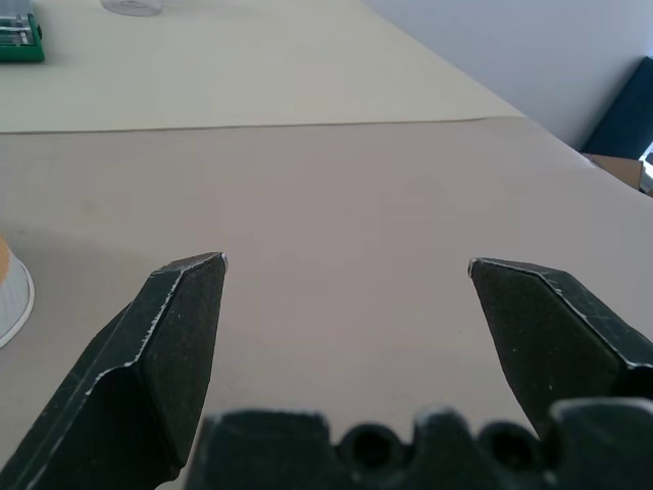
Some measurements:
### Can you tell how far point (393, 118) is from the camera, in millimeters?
329 mm.

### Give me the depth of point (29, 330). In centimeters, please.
13.7 cm.

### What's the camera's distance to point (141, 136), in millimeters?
239 mm.

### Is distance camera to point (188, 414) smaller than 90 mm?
Yes.

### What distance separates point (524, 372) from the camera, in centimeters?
7.9 cm.

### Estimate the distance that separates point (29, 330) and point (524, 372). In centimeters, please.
15.2 cm.

